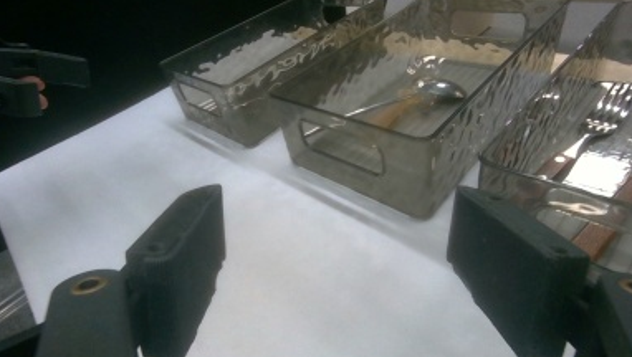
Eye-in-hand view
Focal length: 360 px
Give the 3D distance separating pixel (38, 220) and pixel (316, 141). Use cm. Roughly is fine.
30 centimeters
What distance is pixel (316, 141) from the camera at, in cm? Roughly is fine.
37 centimeters
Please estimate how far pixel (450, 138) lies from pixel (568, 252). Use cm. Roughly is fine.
19 centimeters
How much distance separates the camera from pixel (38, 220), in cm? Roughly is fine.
36 centimeters
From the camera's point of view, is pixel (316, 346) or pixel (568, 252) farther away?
pixel (316, 346)
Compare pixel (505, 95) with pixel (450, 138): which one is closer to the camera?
pixel (450, 138)
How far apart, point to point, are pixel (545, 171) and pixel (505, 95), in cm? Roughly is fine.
7 centimeters
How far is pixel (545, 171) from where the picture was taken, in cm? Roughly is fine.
28 centimeters
